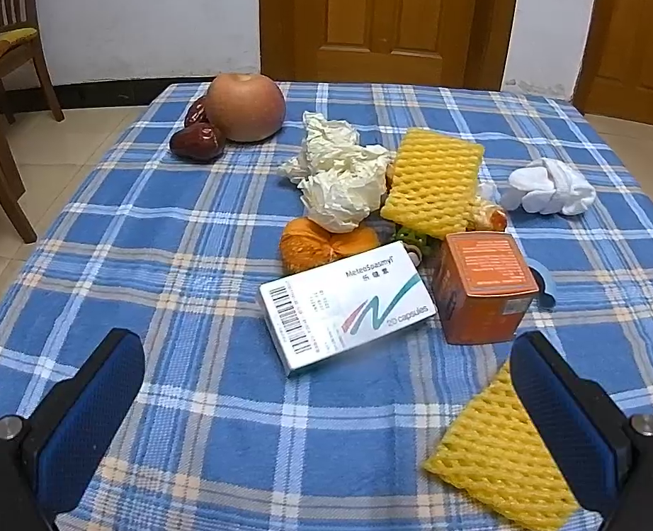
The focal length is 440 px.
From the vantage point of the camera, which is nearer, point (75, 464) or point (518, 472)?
point (75, 464)

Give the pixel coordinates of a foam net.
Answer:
[499, 462]

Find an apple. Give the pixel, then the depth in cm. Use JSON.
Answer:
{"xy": [246, 108], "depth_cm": 36.0}

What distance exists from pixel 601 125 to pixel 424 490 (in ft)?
6.900

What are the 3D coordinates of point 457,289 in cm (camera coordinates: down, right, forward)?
(1.4, 6.9, 22.2)

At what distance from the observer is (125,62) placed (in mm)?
1546

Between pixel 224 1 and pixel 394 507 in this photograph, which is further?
pixel 224 1

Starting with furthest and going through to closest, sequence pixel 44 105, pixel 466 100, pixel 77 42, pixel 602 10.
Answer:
1. pixel 44 105
2. pixel 77 42
3. pixel 602 10
4. pixel 466 100

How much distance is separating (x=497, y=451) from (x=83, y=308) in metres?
0.250

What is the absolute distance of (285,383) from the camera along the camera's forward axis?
22.3 cm

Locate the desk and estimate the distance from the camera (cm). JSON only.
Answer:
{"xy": [209, 483], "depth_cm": 18.1}

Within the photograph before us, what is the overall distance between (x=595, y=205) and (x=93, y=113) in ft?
6.423

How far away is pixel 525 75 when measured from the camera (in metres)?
1.506

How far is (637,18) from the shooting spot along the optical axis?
1.405 meters

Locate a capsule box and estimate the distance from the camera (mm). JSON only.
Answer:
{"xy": [347, 317], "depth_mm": 226}

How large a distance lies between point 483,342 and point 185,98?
427mm

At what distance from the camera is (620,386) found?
0.694 ft

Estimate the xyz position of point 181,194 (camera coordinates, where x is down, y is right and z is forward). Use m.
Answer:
(-0.055, -0.118, 0.337)

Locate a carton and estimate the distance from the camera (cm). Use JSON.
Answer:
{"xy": [485, 295], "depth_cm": 21.1}

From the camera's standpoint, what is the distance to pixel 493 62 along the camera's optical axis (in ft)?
4.870

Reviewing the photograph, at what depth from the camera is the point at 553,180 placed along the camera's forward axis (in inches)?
11.95

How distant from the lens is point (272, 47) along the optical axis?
60.97 inches
